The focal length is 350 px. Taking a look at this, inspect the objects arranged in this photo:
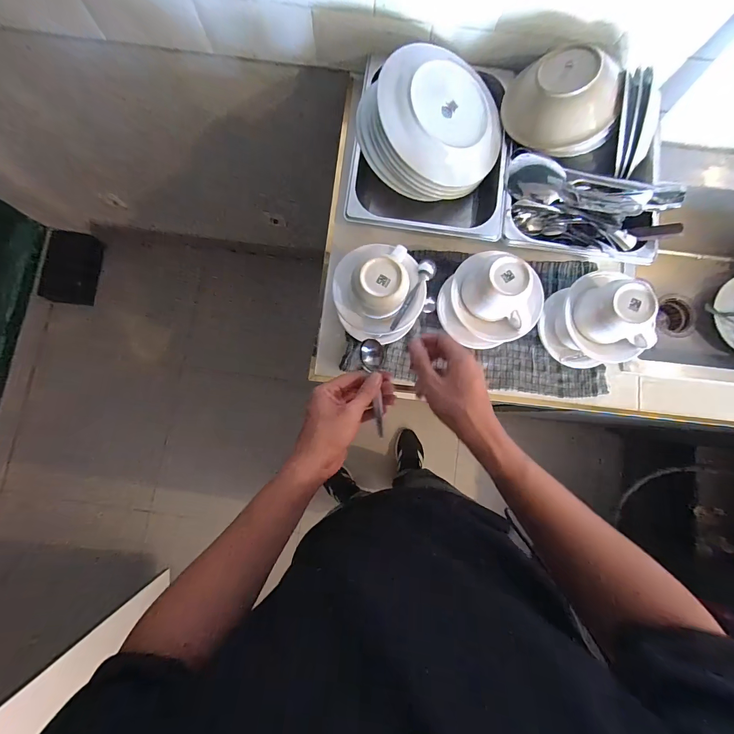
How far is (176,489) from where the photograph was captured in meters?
1.62

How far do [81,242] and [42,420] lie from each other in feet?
2.58

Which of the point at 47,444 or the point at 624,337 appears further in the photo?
the point at 47,444

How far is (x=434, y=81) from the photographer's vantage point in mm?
541

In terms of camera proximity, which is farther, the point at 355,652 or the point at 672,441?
the point at 672,441

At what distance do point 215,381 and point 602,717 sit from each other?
1757mm

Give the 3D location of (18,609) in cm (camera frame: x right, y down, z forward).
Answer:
(-102.5, 71.3, 102.8)

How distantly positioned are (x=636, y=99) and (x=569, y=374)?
42.4 cm

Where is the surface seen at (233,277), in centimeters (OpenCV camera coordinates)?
(-61.3, -41.2, 161.1)

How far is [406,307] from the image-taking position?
52.3cm

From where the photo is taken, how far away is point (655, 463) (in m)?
1.27

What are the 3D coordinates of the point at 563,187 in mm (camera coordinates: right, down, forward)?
(317, -290, 566)

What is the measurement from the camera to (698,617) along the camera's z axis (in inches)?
11.72

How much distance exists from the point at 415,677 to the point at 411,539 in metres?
0.14

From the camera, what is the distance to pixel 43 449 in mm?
1543

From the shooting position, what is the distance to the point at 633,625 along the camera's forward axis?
0.31 metres

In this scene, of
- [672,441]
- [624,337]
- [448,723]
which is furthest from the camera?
[672,441]

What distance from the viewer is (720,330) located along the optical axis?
841 mm

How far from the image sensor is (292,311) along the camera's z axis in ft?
5.43

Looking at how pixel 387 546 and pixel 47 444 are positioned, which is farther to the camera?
pixel 47 444

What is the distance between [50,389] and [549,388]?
76.15 inches

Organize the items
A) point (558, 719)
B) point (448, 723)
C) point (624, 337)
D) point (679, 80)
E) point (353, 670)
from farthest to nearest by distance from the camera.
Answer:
point (679, 80) → point (624, 337) → point (353, 670) → point (448, 723) → point (558, 719)

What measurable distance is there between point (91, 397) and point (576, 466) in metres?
2.22
